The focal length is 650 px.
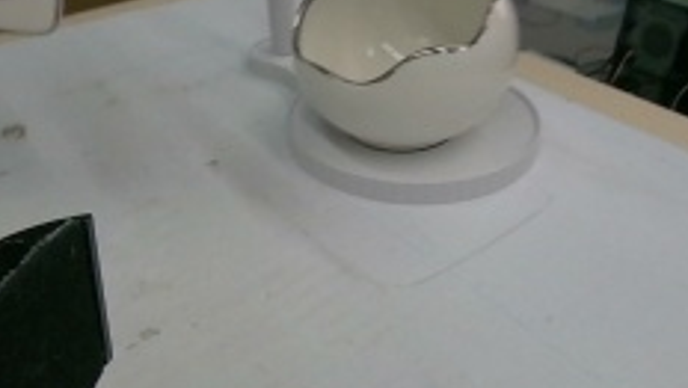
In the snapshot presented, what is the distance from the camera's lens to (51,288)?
0.076 metres

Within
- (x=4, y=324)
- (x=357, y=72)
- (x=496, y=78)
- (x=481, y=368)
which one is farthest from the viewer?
(x=357, y=72)

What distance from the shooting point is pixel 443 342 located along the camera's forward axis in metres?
0.289

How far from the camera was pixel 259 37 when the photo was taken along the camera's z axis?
592 millimetres

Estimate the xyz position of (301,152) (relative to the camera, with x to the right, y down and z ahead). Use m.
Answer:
(-0.027, -0.026, 0.409)

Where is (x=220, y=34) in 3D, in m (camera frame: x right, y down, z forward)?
(-0.115, -0.149, 0.604)

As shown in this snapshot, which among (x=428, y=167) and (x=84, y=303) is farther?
(x=428, y=167)

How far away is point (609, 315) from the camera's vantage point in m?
0.301

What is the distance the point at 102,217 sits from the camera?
1.220 feet

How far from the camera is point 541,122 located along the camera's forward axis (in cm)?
44.9

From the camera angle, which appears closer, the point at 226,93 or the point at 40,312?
the point at 40,312

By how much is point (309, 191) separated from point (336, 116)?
0.048m

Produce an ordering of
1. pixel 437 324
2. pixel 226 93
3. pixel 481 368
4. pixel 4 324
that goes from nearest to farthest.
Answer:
pixel 4 324 < pixel 481 368 < pixel 437 324 < pixel 226 93

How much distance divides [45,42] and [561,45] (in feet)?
6.371

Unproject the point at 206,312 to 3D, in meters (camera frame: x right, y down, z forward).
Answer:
(-0.066, 0.057, 0.308)

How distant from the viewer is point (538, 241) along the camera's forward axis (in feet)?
1.137

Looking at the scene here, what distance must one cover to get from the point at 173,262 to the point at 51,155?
0.506 feet

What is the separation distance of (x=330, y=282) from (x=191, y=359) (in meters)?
0.078

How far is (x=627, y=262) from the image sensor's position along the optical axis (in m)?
0.330

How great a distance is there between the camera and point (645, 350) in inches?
11.13

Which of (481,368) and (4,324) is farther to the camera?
(481,368)

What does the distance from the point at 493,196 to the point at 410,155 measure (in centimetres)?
5.6

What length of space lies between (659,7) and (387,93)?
140.0 cm
